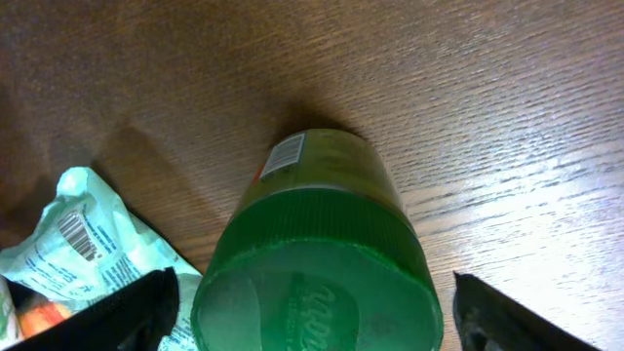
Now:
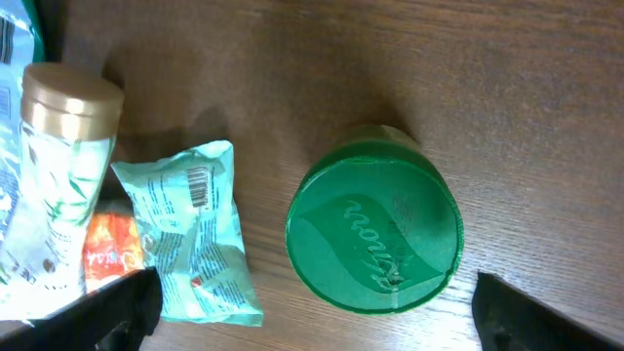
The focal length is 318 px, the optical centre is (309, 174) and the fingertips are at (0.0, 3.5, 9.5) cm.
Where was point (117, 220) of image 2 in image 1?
[45, 310]
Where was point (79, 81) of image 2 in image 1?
out of view
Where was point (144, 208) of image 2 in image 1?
[43, 288]
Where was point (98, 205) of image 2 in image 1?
[22, 303]
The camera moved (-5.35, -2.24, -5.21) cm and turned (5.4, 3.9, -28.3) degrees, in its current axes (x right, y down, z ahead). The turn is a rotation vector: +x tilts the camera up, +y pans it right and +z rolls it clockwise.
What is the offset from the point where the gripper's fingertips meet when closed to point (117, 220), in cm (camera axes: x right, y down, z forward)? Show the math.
In image 1: (45, 310)
Lens distortion: small
Corrected for the turn = (45, 310) rotated by (-5.4, -3.9, 28.3) degrees = (-46, 193)
Disparity in x = -46 − 117 = -163 px
Pixels from centre = -46 − 309 = -355 px
Depth = (focal length × move right − pixels from centre × move ahead) ÷ disparity = (318 × (-5.35) − (-355) × (-5.21)) ÷ (-163) = (-1701.3 − 1849.55) ÷ (-163) = -3550.85 ÷ (-163) = 21.8 cm
Right of the camera = (x − centre x) × depth ÷ focal length = (117 − 309) × 21.8 ÷ 318 = -13.2 cm
Down from the camera = (y − centre y) × depth ÷ focal length = (220 − 174) × 21.8 ÷ 318 = 3.2 cm
Offset = (right, down, depth) − fingertips = (-13.2, 3.2, 21.8) − (0.0, 3.5, 9.5) = (-13.2, -0.3, 12.3) cm
Would closing now pinch that exact spot? no
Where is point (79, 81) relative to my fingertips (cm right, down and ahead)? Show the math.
In image 1: out of view, so can't triangulate
Depth by eye ≈ 18.4 cm
Right of the camera ≈ -13.5 cm
Down from the camera ≈ -5.5 cm
Offset = (right, down, depth) − fingertips = (-13.5, -5.5, 18.4) − (0.0, 3.5, 9.5) = (-13.5, -9.0, 8.9) cm
Would closing now pinch that exact spot? no
